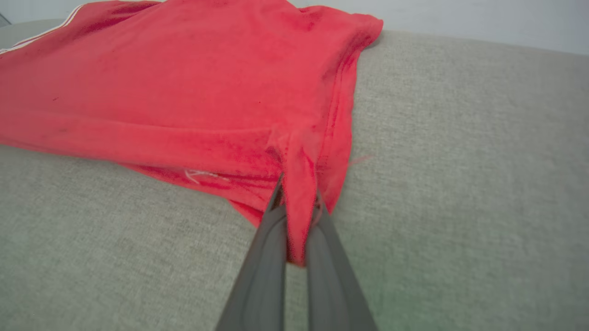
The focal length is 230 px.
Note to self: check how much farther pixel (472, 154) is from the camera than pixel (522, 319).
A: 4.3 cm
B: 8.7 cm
A
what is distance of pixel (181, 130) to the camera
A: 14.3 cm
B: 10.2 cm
A
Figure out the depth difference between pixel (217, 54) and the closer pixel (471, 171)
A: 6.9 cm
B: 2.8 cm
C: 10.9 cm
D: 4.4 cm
A
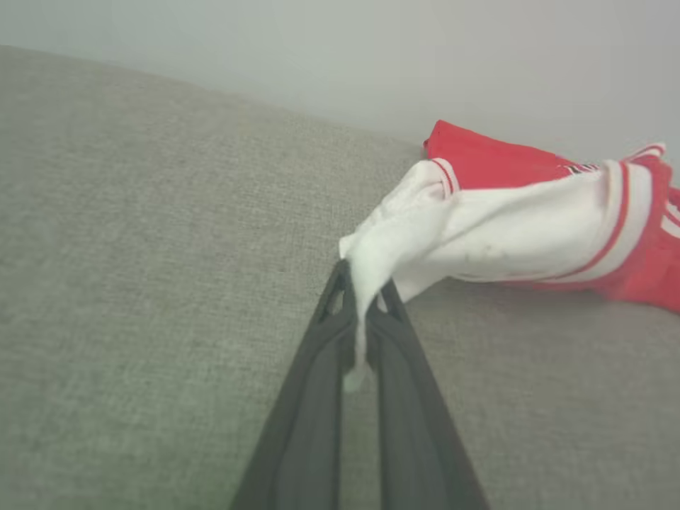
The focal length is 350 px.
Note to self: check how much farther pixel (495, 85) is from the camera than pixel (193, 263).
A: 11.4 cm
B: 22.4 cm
B
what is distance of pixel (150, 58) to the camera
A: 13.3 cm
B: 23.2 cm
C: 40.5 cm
C
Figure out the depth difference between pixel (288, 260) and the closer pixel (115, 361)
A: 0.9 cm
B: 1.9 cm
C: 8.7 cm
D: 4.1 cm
D
